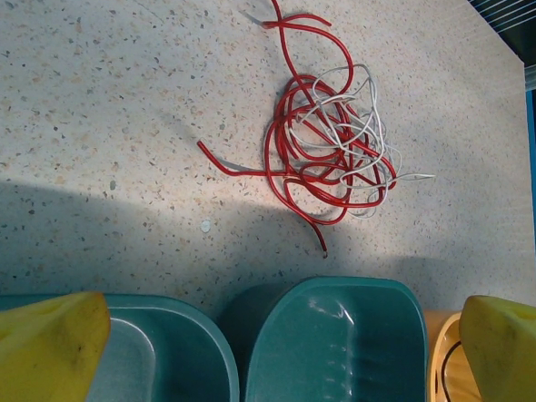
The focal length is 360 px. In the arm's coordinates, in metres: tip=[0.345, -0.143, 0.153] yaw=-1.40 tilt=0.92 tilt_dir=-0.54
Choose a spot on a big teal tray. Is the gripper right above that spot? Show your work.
Big teal tray: pixel (165, 354)
Going straight down, the gripper lands at: (122, 277)
Error right in the picture ≈ 0.024 m
Error up in the picture ≈ -0.043 m
Picture right, in the arm's axes = (cos(yaw), sin(yaw)) = (cos(-1.40), sin(-1.40)) = (0.170, -0.985)
Picture up, in the arm's axes = (-sin(yaw), cos(yaw)) = (0.985, 0.170)
Move = error right * picture right + error up * picture up = 0.024 * (0.170, -0.985) + (-0.043) * (0.985, 0.170) = (-0.038, -0.031) m
Target = tip + move = (0.345, -0.143) + (-0.038, -0.031) = (0.307, -0.174) m
Distance to move = sqrt((-0.038)^2 + (-0.031)^2) = 0.049 m
Lined up (within 0.02 m)? 0.049 >= 0.02, so no
